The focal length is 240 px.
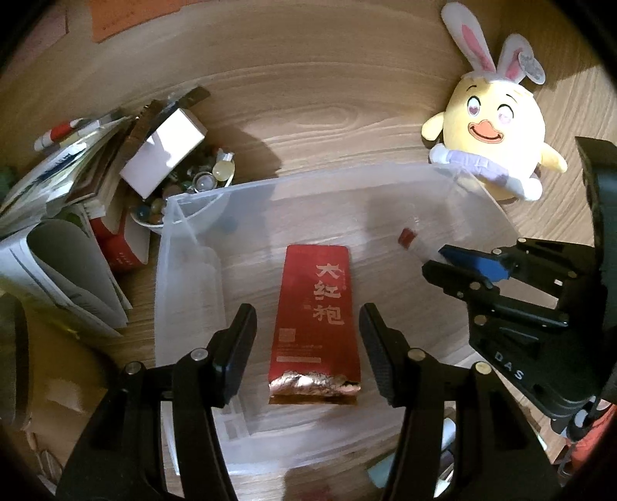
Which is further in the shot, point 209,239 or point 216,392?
point 209,239

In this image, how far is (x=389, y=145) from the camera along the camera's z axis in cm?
31.5

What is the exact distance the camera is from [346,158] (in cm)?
31.0

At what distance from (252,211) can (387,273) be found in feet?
0.41

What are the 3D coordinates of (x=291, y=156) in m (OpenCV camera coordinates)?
(-0.021, -0.116, 0.279)

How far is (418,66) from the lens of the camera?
0.21 metres

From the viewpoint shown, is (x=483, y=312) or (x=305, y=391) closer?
(x=483, y=312)

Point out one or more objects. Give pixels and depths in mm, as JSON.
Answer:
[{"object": "red tea pouch", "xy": [314, 308], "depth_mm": 165}, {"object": "white box", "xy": [162, 154], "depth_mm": 147}]

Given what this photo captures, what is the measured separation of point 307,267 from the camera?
193 mm

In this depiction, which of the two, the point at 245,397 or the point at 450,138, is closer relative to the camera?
the point at 245,397

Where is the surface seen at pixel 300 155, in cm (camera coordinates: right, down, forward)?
(-1.0, -11.8, 28.3)

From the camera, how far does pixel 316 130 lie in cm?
26.3

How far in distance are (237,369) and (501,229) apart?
8.62 inches

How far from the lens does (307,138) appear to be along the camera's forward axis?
268mm

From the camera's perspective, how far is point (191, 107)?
0.18 meters

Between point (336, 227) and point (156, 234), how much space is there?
19.2cm

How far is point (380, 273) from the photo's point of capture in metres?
0.20

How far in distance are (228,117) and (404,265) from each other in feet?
0.76
